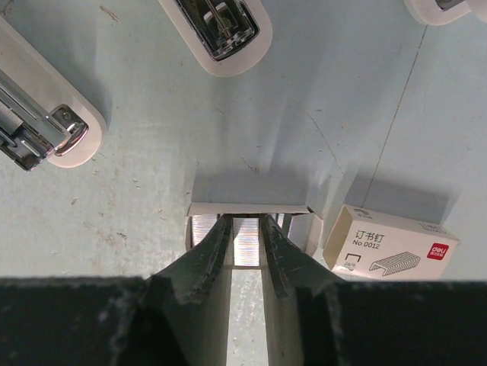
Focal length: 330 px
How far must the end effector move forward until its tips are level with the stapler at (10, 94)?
About 0.9 centimetres along the axis.

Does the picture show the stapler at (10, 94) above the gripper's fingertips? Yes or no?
Yes.

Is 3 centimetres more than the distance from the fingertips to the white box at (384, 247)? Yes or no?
no

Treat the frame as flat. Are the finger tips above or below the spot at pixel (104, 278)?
The finger tips appear above the spot at pixel (104, 278) in the frame.

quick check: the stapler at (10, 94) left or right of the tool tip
left

